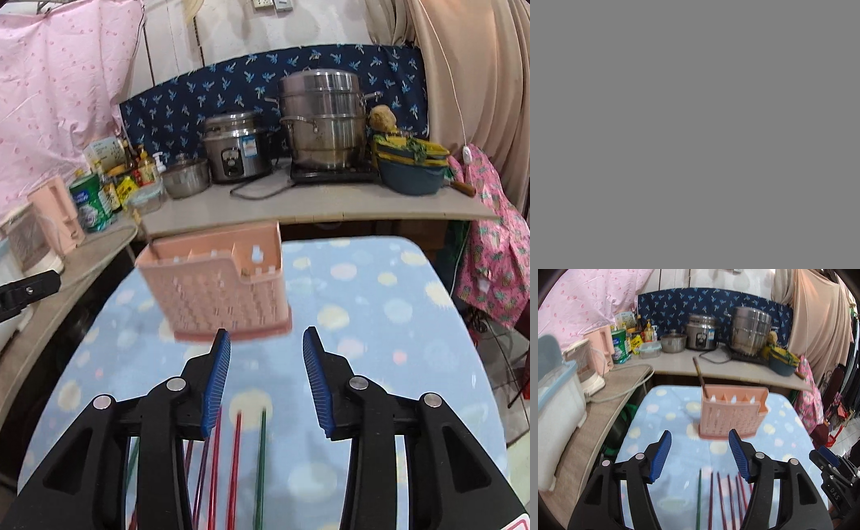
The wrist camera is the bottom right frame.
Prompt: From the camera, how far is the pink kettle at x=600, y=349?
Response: around 412 mm

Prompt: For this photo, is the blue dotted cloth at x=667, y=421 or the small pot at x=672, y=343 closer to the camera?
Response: the blue dotted cloth

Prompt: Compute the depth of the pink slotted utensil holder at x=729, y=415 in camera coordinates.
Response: around 285 mm

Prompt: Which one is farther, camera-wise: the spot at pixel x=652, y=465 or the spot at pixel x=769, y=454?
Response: the spot at pixel x=769, y=454

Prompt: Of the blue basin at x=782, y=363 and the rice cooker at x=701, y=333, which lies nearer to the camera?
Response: the blue basin

